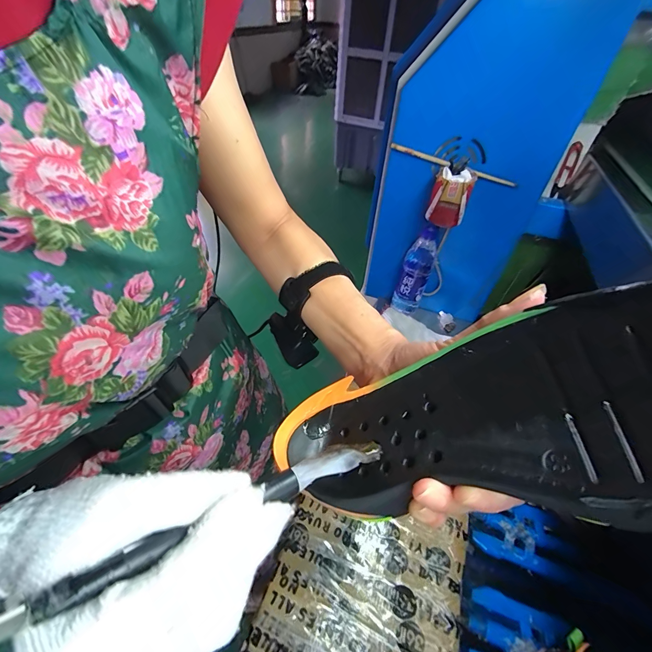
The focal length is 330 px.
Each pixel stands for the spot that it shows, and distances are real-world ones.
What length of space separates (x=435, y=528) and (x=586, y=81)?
698mm

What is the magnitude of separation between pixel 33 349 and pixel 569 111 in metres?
0.738

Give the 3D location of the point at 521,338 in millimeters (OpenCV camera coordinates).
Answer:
(103, 7, 172)

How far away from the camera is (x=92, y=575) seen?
0.440 ft

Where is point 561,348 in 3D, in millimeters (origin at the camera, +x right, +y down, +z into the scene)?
(115, 11, 160)

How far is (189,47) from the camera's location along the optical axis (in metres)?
0.192

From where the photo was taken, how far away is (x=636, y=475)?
0.119 meters

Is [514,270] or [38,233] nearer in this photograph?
[38,233]

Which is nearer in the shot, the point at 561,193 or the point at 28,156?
the point at 28,156

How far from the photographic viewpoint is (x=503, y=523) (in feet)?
1.684

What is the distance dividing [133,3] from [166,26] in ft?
0.063

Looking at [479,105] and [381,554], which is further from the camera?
[479,105]

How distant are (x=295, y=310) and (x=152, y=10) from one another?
0.227 metres

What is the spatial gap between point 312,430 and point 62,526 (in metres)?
0.142

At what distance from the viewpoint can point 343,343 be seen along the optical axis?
28.5 centimetres

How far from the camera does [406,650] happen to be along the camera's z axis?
38.6 centimetres

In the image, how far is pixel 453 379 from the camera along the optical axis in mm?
191

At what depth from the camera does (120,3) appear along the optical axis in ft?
0.493

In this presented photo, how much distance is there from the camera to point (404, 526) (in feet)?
1.584

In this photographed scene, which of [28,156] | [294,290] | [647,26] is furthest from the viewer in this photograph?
[647,26]

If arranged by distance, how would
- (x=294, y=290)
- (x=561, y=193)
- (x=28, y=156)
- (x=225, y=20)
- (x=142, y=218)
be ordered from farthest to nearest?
(x=561, y=193)
(x=294, y=290)
(x=225, y=20)
(x=142, y=218)
(x=28, y=156)

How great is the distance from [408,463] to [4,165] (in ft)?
0.767

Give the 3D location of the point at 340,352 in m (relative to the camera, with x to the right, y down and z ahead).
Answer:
(0.013, 0.024, 0.291)
